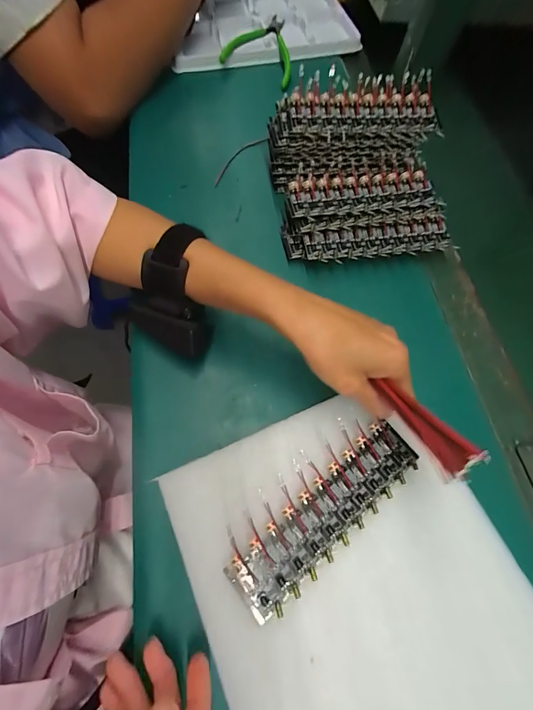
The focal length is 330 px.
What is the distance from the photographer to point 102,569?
0.304 meters

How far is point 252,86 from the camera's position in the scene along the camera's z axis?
49.8 cm

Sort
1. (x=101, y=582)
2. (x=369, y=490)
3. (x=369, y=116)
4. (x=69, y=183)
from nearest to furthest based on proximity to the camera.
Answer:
(x=69, y=183), (x=369, y=490), (x=101, y=582), (x=369, y=116)

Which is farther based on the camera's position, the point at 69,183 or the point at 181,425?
the point at 181,425

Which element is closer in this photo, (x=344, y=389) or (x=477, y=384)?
(x=344, y=389)

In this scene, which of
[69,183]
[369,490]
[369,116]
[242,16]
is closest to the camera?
[69,183]

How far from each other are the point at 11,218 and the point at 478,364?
1.280 ft

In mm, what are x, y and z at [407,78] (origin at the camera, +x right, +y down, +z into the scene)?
(153, -301, 353)

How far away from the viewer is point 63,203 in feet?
0.717

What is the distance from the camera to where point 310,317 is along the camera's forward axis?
0.217 metres

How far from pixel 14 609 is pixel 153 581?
83mm

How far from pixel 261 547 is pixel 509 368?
28.8 centimetres

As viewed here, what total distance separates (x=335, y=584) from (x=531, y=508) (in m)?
0.176

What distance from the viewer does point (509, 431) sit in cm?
30.0

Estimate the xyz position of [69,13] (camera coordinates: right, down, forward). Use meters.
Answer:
(-0.204, -0.353, 0.331)

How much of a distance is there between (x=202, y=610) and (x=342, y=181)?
15.64 inches

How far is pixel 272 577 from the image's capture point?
233mm

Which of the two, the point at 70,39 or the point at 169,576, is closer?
the point at 169,576

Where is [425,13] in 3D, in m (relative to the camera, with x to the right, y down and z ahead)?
(0.156, -0.335, 0.317)

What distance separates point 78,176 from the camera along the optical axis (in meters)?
0.230

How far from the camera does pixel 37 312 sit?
0.231 meters

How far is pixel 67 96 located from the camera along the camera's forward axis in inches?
16.81

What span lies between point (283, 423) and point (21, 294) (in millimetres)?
204
